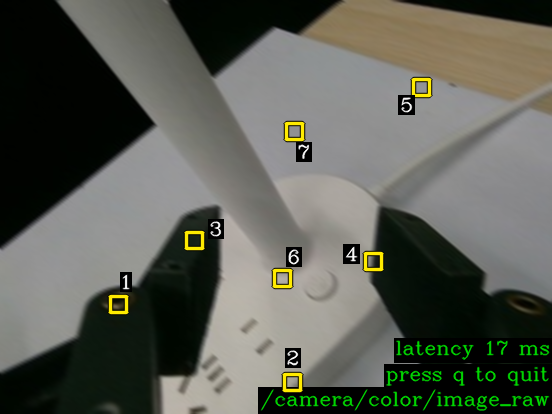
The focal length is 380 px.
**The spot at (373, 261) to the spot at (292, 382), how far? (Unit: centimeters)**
7.0 centimeters

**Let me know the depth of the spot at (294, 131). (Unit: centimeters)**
28.6 centimeters

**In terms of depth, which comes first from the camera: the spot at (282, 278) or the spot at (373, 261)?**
the spot at (373, 261)

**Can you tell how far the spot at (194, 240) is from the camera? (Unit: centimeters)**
8.5 centimeters

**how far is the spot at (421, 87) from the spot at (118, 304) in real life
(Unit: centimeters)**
25.9 centimeters

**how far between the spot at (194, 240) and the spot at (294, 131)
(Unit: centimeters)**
21.4 centimeters

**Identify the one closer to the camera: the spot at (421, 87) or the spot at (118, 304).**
the spot at (118, 304)

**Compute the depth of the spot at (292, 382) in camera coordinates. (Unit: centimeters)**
15.3 centimeters

